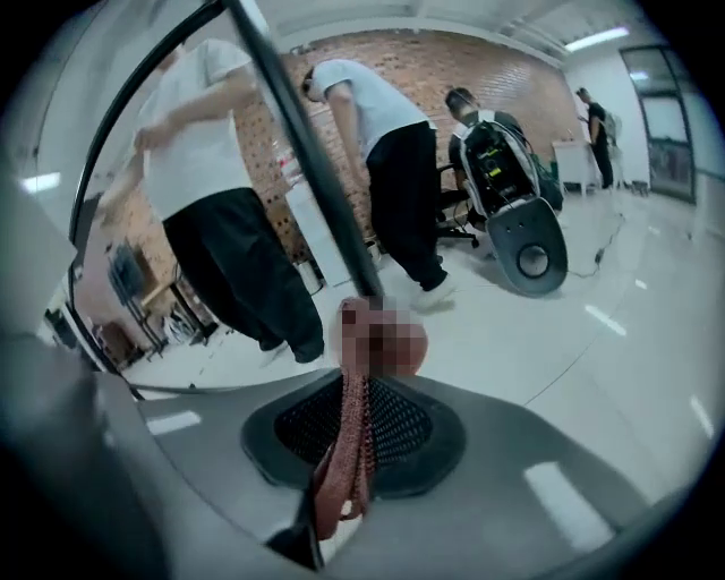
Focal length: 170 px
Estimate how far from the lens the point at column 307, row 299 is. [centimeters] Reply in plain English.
The estimated depth of the point at column 307, row 299 from the camera is 60.6 centimeters.
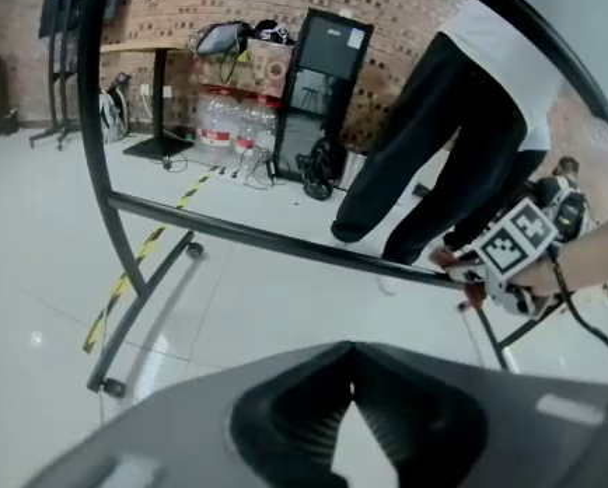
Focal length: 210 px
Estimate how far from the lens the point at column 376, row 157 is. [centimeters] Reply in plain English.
The estimated depth of the point at column 376, row 157 from the camera is 58.9 centimeters.
